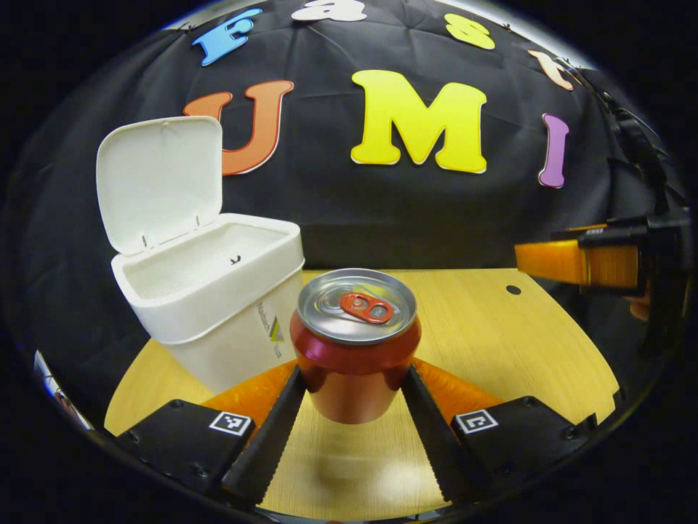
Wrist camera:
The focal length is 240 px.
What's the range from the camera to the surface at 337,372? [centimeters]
8.4 centimeters
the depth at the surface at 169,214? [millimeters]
221 millimeters
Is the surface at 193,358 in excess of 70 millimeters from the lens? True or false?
true
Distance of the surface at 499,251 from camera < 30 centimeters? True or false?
false
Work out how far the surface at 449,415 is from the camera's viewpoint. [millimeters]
68 millimeters
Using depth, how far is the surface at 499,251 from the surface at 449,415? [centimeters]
68.2 centimeters
